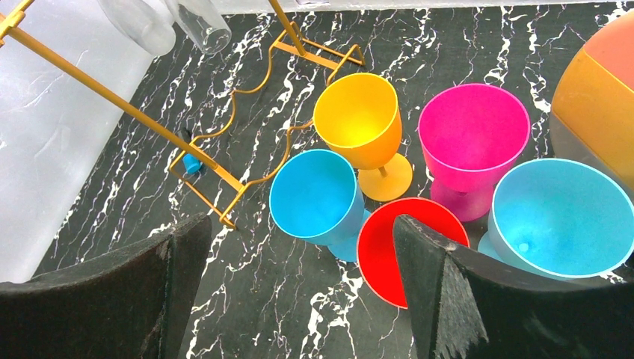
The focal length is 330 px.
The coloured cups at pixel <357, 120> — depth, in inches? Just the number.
14.4
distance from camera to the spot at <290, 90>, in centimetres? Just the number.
57.0
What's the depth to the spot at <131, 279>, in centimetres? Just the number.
8.4
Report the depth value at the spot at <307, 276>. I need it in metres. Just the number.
0.434
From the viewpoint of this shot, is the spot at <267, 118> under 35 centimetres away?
No
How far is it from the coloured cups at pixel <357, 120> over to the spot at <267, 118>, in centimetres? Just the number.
24.3
